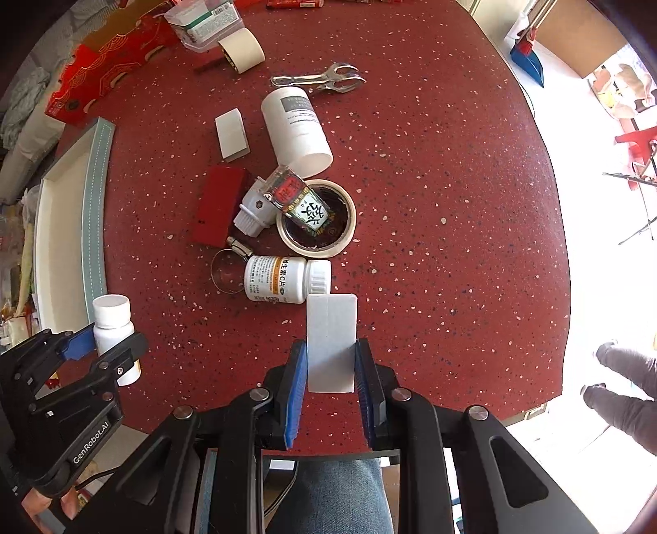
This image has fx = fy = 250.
Point to a red box, then give the depth in centimeters. -> 218,206, 20.6 centimetres
Give the pixel coordinates of a flat white block. -> 331,341
Give a pixel on the hose clamp, and its distance along the optical axis in centimeters. -> 228,271, 21.9 centimetres
What distance separates the tape roll near 350,221 from the camera, in centimeters? -> around 19.5 centimetres
